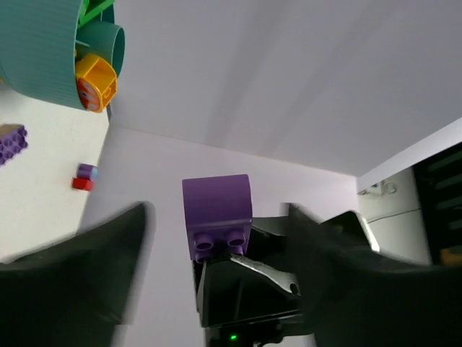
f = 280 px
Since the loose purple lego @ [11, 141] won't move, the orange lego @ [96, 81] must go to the left in the image to meet it.
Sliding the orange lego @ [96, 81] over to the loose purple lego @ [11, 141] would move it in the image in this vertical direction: down.
